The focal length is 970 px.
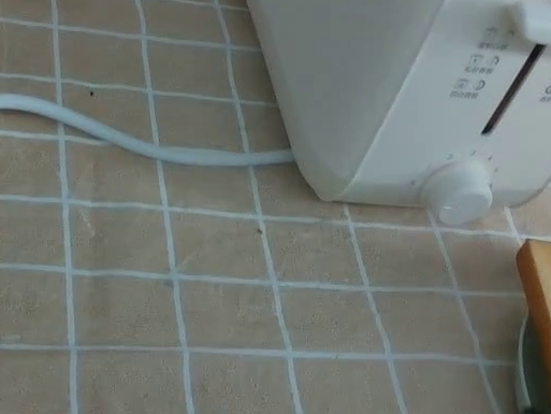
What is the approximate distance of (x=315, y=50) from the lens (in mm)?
459

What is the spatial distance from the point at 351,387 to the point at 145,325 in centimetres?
9.4

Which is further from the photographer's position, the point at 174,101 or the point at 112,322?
the point at 174,101

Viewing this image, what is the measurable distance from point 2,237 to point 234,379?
0.117 m

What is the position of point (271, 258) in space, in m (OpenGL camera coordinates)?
(-0.002, -0.024, -0.455)

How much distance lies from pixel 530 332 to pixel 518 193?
2.88 inches

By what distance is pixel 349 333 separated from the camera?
442 mm

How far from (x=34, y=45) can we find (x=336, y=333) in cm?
21.2

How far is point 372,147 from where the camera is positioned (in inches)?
17.01

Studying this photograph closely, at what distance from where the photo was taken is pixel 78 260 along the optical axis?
41.6cm

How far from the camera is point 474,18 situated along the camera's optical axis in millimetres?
387

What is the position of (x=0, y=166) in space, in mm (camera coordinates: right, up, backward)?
(-125, 19, -434)

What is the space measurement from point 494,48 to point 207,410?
185mm

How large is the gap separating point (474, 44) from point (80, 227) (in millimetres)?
183

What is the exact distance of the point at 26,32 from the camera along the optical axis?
49.6 centimetres

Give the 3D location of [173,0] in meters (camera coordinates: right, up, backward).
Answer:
(-0.059, 0.118, -0.558)

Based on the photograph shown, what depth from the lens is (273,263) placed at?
453 mm

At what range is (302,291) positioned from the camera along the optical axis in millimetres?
448

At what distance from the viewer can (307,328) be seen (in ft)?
1.433
